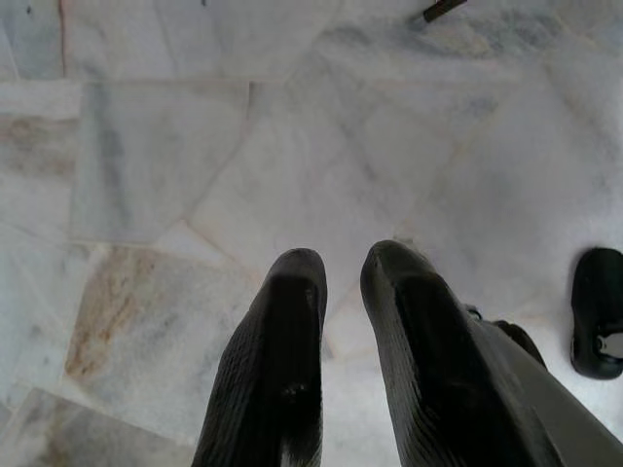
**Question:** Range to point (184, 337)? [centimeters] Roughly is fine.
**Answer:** From where the picture was taken, point (184, 337) is about 74 centimeters away.

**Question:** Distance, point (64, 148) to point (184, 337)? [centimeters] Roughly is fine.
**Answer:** Between point (64, 148) and point (184, 337), the distance is 48 centimeters.

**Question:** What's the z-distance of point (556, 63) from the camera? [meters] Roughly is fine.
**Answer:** The range from the camera to point (556, 63) is 0.65 meters.

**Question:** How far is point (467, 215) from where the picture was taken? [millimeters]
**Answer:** The camera sees point (467, 215) at a depth of 657 millimeters.

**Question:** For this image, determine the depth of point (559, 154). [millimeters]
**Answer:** Seen from the camera, point (559, 154) lies at a depth of 638 millimeters.

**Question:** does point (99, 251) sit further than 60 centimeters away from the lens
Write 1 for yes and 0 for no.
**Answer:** 1

